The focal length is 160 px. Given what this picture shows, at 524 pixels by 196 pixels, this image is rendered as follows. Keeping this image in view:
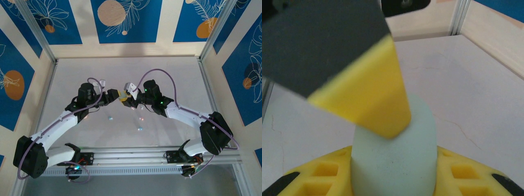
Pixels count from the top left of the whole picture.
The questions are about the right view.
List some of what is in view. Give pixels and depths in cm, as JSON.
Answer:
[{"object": "mint green oval charging case", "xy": [393, 155], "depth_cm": 6.8}]

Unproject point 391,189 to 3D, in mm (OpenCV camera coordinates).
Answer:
(0, 37, 64)

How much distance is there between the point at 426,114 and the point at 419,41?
605 mm

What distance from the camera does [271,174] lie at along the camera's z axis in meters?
0.27

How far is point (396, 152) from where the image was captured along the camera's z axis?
69mm

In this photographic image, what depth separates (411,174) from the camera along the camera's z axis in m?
0.07

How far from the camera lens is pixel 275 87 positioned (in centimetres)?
41.9

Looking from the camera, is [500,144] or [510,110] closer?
[500,144]

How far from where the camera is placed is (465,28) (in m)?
0.68

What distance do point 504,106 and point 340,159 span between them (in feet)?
1.48

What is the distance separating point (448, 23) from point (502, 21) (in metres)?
0.23

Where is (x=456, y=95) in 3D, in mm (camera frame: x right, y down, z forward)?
(171, -4, 424)

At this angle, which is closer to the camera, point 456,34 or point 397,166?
point 397,166

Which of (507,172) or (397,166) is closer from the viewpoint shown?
(397,166)

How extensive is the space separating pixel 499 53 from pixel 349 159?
25.56 inches

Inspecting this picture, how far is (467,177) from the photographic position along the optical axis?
64 millimetres

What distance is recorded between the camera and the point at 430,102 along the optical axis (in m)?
0.40

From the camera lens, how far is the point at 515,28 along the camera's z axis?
1.609ft
